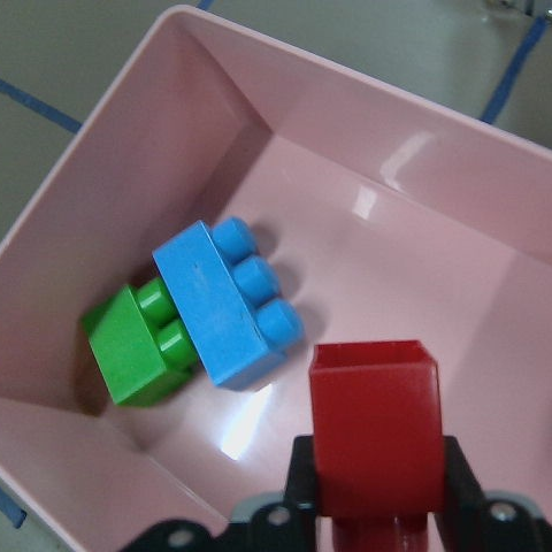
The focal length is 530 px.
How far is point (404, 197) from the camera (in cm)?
34.1
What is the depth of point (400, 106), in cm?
25.3
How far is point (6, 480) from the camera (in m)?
0.236
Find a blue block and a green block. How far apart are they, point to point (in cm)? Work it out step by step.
Blue block: at (222, 286), depth ≈ 31.8 cm
Green block: at (145, 355), depth ≈ 31.7 cm
Offset across the image ≈ 6.1 cm
Depth offset = 31.8 - 31.7 = 0.1 cm
Distance = √(offset across the image² + depth offset²) = √(6.1² + 0.1²) = 6.1 cm
